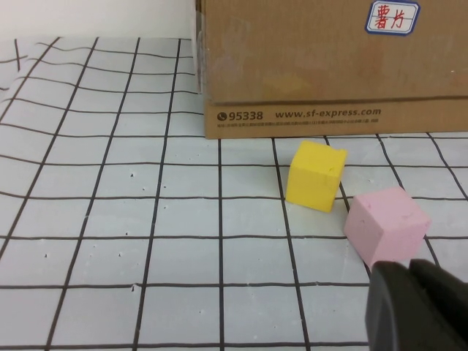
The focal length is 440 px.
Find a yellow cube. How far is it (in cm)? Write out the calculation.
Location: (317, 166)
Opposite edges: (306, 206), (323, 144)
Size in the image = √((323 - 306)² + (206 - 144)²) = 64 px
Real size ≈ 4.9 cm
Depth = focal length · real size / size in the image = 440 · 4.9 / 64 = 33.7 cm
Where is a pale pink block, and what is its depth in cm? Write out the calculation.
Location: (387, 226)
Opposite edges: (346, 235), (429, 217)
Size in the image = √((429 - 346)² + (235 - 217)²) = 85 px
Real size ≈ 5.6 cm
Depth = focal length · real size / size in the image = 440 · 5.6 / 85 = 29.0 cm
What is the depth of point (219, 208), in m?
0.34
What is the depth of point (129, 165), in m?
0.37
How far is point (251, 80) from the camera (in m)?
0.36
